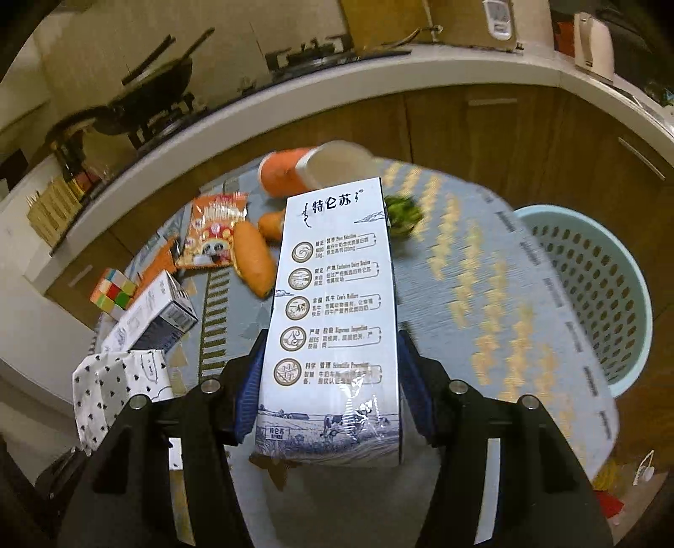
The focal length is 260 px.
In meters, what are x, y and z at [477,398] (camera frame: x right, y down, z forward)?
(0.046, 0.040, 0.068)

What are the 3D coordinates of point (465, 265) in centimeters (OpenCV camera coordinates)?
(9.8, -0.7, 17.9)

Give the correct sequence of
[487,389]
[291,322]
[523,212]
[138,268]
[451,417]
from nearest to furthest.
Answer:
[451,417] → [291,322] → [487,389] → [523,212] → [138,268]

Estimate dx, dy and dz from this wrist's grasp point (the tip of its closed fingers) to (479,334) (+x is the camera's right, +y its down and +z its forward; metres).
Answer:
(0.093, 0.003, 0.019)

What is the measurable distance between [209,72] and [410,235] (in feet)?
2.523

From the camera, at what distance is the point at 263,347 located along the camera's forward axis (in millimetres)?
102

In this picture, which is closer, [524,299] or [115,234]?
[524,299]

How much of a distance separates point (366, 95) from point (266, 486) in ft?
1.518

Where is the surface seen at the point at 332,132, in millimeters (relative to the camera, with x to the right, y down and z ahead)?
(-4, -227, 372)

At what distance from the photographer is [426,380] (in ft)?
0.260

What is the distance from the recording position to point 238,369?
86 mm

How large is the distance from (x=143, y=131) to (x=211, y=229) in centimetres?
49.5

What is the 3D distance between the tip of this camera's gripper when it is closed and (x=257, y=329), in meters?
0.096

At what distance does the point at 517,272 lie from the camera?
0.541 ft

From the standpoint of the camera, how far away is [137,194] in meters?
0.326

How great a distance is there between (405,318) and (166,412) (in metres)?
0.149

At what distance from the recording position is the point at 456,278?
175 mm

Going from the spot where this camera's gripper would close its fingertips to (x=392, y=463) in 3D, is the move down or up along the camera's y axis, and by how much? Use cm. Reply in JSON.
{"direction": "down", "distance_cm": 2.5}

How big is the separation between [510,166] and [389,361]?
0.652 metres

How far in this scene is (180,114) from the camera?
19.14 inches

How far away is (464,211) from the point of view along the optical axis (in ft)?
0.690

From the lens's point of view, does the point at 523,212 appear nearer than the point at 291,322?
No

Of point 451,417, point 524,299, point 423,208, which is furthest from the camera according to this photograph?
point 423,208

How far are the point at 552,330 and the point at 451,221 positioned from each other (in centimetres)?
12.5

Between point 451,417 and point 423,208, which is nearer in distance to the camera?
point 451,417

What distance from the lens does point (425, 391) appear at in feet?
0.247

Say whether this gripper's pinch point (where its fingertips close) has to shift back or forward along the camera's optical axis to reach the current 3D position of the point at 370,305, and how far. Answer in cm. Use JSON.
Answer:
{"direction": "back", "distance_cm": 3.1}
